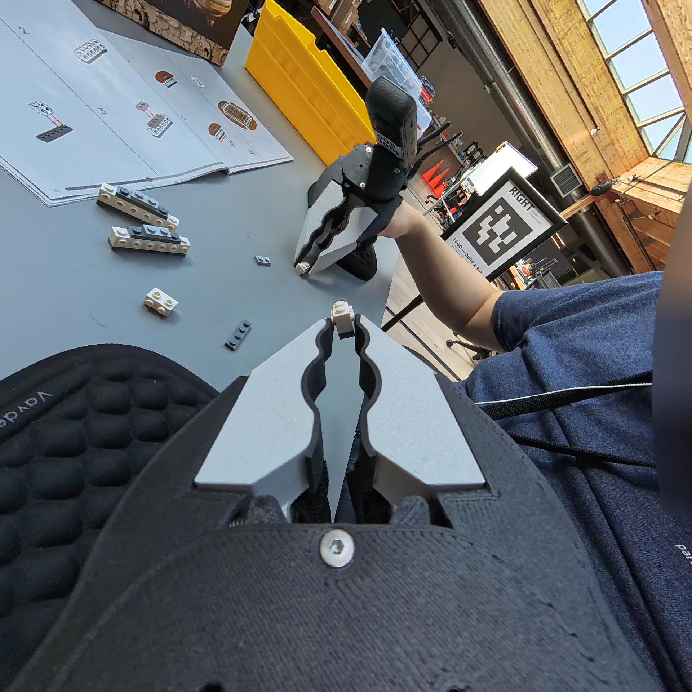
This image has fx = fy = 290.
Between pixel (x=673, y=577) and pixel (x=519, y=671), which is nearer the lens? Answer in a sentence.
Pixel (x=519, y=671) sits closer.
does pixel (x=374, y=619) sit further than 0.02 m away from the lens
yes
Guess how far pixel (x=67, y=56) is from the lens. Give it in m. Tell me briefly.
About 0.241 m.
